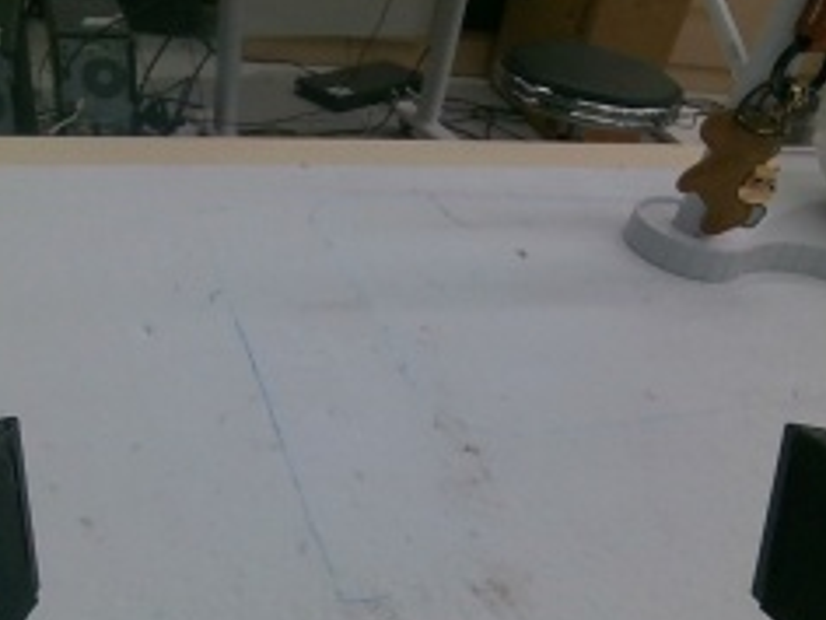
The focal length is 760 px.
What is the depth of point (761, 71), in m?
0.315
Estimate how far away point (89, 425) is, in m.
0.235
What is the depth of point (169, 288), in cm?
29.7
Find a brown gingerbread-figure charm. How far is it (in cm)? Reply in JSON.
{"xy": [733, 176], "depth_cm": 33.7}
